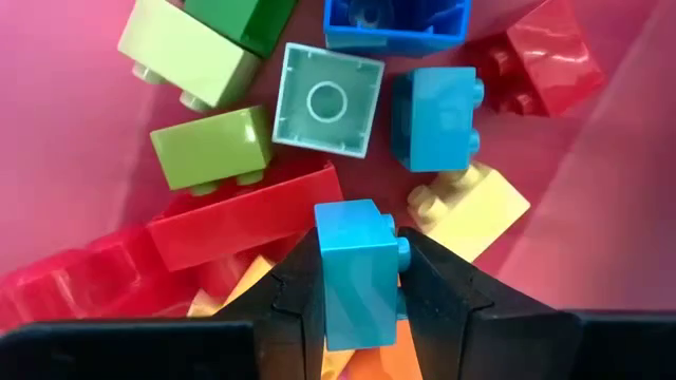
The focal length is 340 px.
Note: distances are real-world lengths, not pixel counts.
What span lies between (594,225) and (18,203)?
0.234 meters

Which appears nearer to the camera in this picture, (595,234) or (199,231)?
(199,231)

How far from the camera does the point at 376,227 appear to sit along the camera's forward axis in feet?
0.301

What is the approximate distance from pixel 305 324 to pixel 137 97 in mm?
106

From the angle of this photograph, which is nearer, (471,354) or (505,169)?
(471,354)

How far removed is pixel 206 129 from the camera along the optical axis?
0.333ft

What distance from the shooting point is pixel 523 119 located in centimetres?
13.5

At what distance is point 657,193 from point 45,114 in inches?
9.64

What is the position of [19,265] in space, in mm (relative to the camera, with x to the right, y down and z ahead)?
(-127, 31, 137)

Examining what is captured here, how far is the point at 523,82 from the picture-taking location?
103mm

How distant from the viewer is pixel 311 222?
0.361 ft

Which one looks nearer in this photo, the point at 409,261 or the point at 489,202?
the point at 409,261

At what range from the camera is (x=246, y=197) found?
10.8cm

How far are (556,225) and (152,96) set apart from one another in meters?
0.170

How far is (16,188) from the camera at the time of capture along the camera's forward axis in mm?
129

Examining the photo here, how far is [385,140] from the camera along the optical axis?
133 mm

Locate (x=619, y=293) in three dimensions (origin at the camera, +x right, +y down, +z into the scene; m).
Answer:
(0.131, 0.049, 0.158)

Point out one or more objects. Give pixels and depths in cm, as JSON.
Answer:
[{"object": "blue brick", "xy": [357, 268], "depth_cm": 8.3}]
